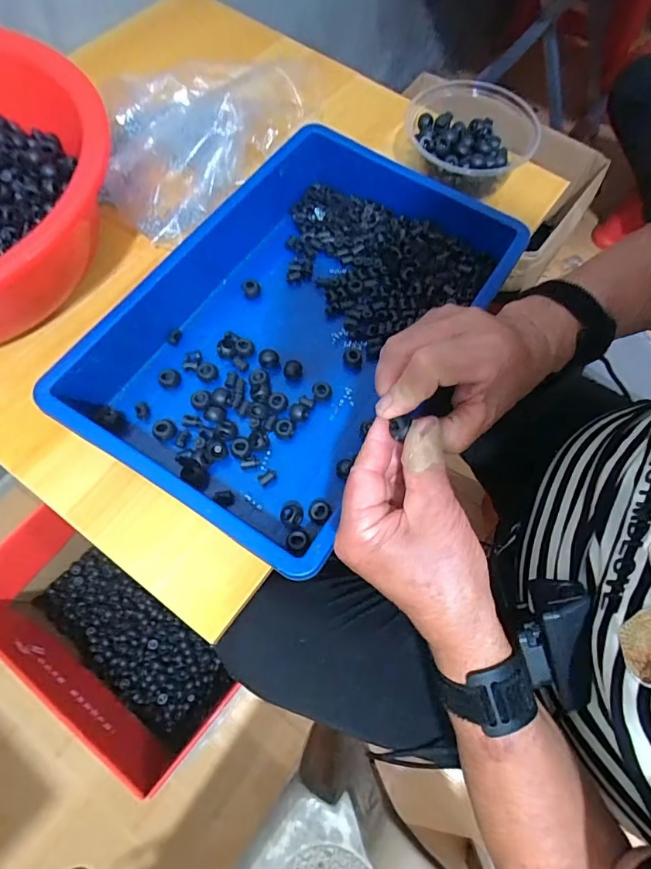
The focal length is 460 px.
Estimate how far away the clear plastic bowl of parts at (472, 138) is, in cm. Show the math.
Endpoints: (403, 133), (541, 133)
True span ≈ 14.9 cm
Apparent span = 541 − 403 = 138 px
Depth = focal length × true span / apparent span = 460 × 14.9 / 138 = 49.7 cm
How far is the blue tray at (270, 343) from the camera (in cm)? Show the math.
Endpoints: (392, 162), (166, 494)
True span ≈ 35.4 cm
Apparent span = √((392 − 166)² + (494 − 162)²) = 402 px
Depth = focal length × true span / apparent span = 460 × 35.4 / 402 = 40.5 cm
